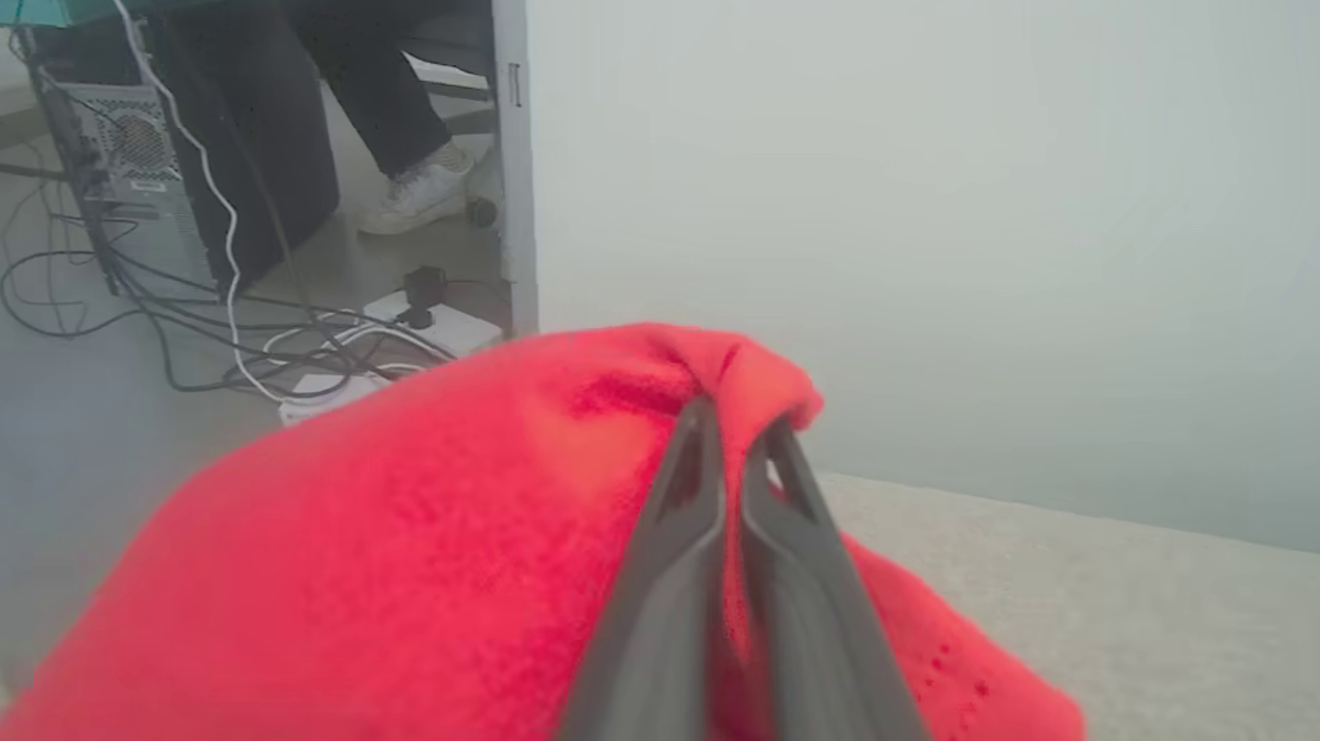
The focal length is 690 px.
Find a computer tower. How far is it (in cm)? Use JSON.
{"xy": [248, 107], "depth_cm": 117.2}
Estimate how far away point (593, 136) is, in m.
0.594
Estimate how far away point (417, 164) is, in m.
1.547
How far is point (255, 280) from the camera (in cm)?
124.6
